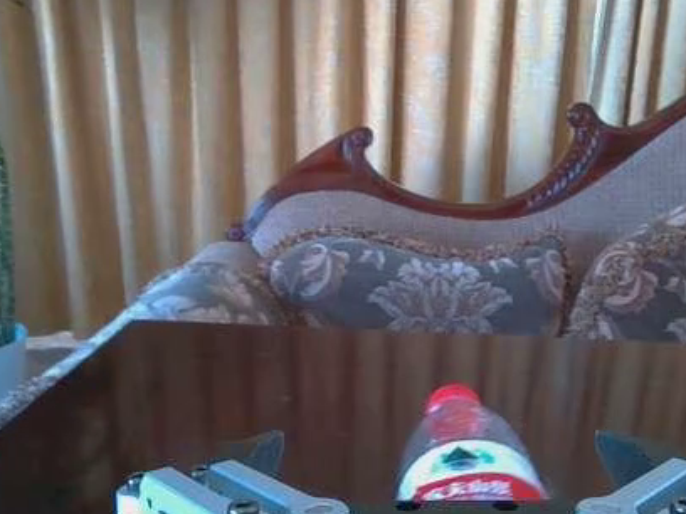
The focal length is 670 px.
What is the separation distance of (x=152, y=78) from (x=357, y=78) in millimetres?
671

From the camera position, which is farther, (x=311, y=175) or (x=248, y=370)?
(x=311, y=175)

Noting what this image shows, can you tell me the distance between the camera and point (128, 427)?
42.5 centimetres

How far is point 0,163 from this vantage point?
1.767 meters

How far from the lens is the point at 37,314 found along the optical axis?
2.520m

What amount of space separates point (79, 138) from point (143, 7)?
484 mm

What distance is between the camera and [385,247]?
151.7 centimetres

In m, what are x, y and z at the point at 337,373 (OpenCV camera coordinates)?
(-0.004, 0.088, 0.499)

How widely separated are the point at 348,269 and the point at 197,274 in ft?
1.067

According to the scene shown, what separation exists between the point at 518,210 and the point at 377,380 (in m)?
1.288

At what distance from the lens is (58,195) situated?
2387mm

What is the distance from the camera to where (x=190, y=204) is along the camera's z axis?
7.877ft

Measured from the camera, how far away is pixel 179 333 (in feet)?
1.902

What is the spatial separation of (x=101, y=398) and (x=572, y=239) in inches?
52.34

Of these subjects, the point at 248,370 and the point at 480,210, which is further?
the point at 480,210

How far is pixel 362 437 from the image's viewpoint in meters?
0.409

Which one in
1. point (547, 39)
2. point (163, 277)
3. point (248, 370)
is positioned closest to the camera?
point (248, 370)

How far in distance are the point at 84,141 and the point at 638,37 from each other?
6.067 feet

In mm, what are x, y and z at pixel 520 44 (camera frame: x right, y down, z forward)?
(567, -678, 2099)

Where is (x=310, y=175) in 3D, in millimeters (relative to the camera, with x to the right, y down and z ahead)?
(-80, -207, 1727)

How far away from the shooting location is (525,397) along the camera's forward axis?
0.459m

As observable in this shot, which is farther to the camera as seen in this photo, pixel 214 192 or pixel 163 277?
pixel 214 192

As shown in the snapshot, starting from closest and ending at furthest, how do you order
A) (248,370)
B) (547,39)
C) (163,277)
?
1. (248,370)
2. (163,277)
3. (547,39)
